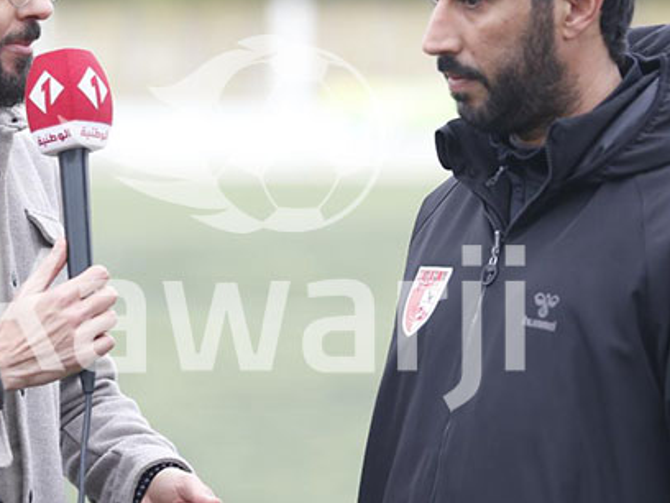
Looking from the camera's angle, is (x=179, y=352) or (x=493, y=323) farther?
(x=179, y=352)

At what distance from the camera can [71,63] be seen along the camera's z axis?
92.3 inches

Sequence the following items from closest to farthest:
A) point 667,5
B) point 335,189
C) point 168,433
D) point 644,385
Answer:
point 644,385 → point 168,433 → point 335,189 → point 667,5

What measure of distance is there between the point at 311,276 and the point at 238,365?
292cm

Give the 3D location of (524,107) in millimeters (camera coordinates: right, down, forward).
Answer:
(288, -219, 2315)

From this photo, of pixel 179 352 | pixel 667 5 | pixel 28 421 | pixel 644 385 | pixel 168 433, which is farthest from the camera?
pixel 667 5

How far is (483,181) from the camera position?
94.0 inches

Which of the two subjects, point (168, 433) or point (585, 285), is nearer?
point (585, 285)

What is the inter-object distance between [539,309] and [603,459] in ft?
0.75

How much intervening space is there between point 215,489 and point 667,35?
4.67 metres

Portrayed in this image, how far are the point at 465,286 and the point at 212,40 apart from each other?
2926 cm

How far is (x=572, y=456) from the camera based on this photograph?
212cm

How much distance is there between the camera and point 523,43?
7.56 feet

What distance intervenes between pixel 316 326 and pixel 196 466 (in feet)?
14.0

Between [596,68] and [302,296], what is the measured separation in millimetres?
10003

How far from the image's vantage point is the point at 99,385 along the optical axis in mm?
2734

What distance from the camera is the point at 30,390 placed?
8.17 feet

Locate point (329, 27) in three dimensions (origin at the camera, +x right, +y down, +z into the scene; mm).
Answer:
(-114, -4492, 30210)

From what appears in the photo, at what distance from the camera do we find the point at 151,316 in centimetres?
1155

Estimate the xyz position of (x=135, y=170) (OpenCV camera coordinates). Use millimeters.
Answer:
(-2915, -1188, 21932)

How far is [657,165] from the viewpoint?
216 centimetres

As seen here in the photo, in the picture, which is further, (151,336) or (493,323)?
(151,336)

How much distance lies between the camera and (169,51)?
31.0m
